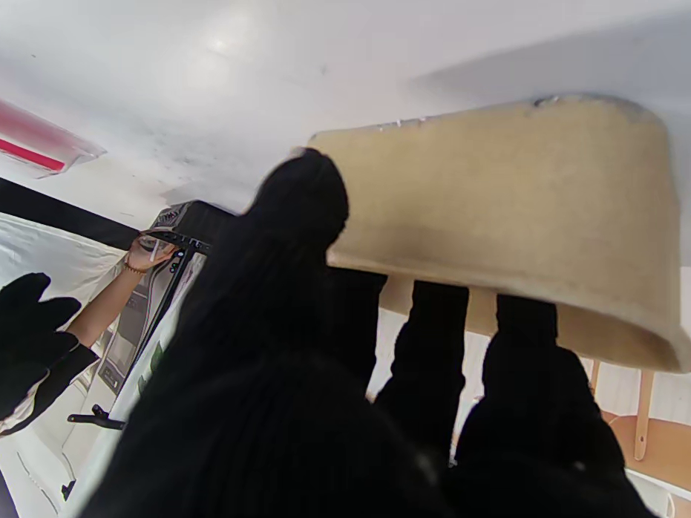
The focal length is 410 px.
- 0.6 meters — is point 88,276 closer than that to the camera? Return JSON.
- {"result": false}
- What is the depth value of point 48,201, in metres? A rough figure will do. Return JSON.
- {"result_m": 1.09}
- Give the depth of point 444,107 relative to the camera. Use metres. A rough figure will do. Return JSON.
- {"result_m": 0.13}
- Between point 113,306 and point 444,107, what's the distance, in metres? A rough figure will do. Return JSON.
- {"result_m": 1.33}
